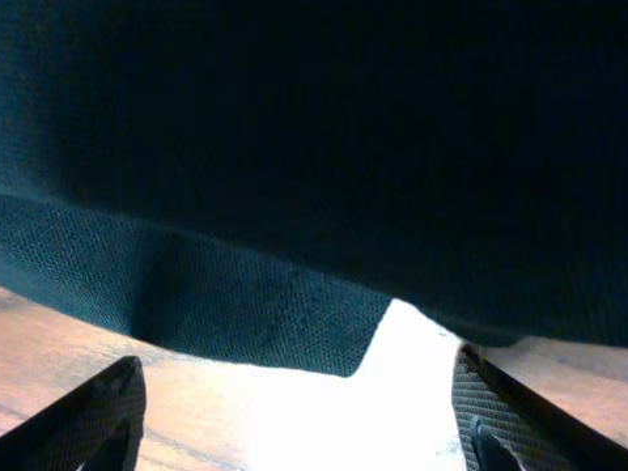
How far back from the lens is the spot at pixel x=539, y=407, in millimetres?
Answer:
Somewhere near 69 mm.
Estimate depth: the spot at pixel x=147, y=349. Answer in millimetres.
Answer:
120 mm from the camera.
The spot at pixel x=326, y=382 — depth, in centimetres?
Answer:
Estimated at 11.1 cm.
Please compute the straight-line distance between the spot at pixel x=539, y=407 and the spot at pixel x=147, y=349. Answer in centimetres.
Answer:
~9.8 cm
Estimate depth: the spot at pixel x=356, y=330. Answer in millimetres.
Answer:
101 mm, roughly.
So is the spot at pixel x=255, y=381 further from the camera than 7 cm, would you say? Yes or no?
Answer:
yes
